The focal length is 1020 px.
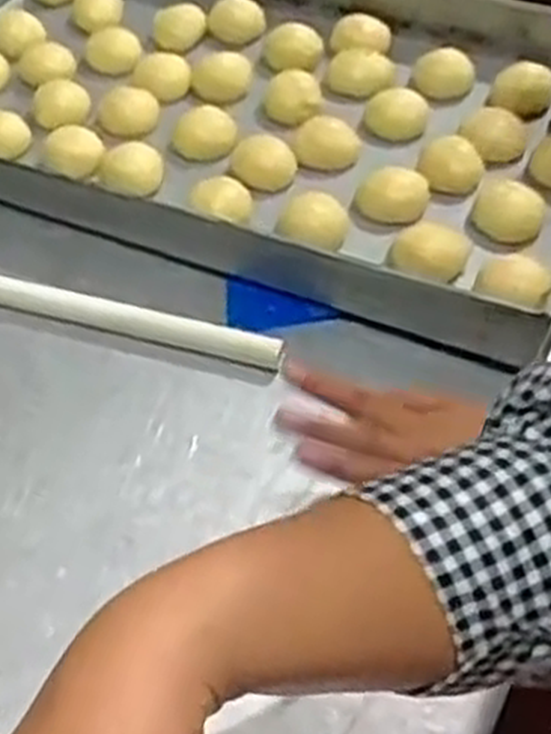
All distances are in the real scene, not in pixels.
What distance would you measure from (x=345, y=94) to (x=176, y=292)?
297 millimetres

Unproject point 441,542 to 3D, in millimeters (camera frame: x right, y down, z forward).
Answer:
(52, 56, 331)

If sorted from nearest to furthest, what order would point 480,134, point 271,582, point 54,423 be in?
point 271,582
point 54,423
point 480,134

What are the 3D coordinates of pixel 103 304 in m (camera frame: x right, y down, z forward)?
(-0.123, -0.044, 0.724)

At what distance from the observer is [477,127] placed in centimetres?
87.5

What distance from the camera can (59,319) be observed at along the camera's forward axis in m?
0.729

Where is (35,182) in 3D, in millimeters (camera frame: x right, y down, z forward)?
(-184, -140, 777)

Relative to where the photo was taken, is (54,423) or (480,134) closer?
(54,423)

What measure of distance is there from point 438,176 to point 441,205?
0.025 m

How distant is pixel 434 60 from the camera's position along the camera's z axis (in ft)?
3.015

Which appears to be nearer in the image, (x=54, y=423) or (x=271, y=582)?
(x=271, y=582)

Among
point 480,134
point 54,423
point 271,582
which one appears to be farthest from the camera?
point 480,134

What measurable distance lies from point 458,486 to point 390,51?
2.265ft

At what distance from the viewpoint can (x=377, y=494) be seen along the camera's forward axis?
34.3 centimetres

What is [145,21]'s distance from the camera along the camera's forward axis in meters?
1.041

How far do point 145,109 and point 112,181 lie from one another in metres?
0.083

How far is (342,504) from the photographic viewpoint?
0.339m

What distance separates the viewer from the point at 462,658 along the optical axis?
0.339 meters

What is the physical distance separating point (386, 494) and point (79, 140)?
58.6 cm

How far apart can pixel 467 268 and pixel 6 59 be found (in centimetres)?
47.8

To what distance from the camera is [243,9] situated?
3.230 feet

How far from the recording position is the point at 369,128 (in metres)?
0.900
